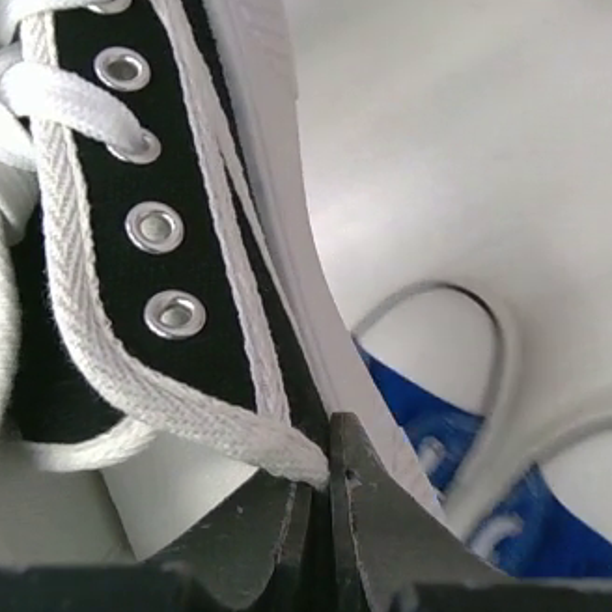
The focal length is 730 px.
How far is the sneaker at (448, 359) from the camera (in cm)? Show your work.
Real size ≈ 8.3 cm
Edges: (408, 285), (495, 446)
Size in the image = √((495 - 408)² + (446 - 285)²) = 183 px
Depth = focal length · real size / size in the image = 730 · 8.3 / 183 = 33.1 cm
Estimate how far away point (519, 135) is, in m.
0.37
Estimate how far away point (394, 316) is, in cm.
34.0
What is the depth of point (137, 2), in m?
0.14
